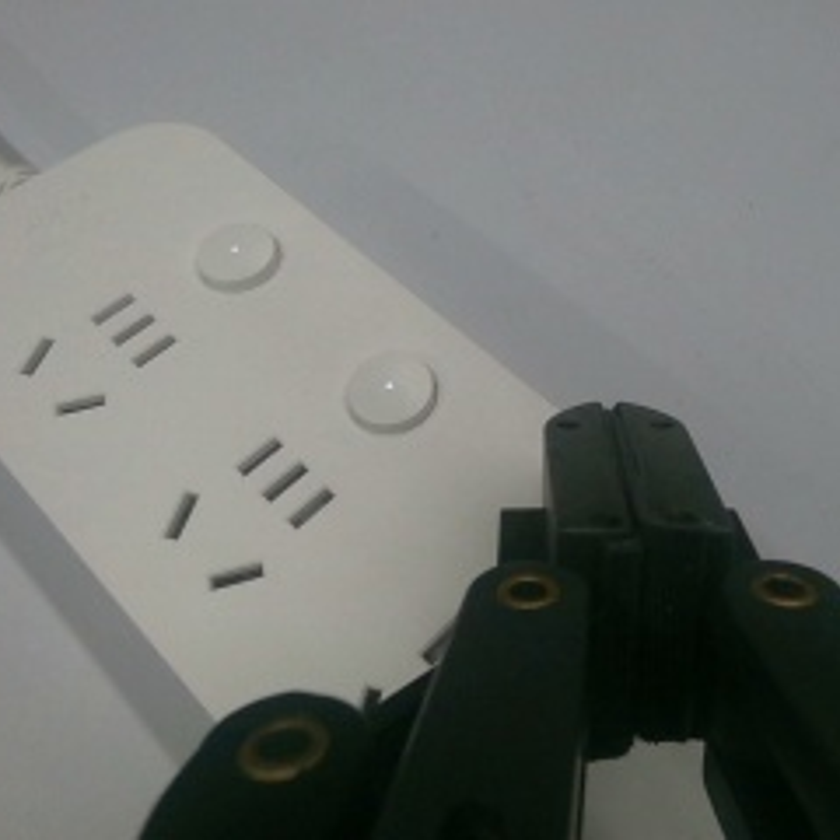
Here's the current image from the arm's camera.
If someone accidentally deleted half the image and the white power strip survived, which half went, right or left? Right
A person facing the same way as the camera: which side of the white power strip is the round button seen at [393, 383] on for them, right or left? Right
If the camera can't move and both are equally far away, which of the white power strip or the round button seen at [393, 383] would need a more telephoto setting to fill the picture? The round button
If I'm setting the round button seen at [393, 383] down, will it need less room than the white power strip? Yes
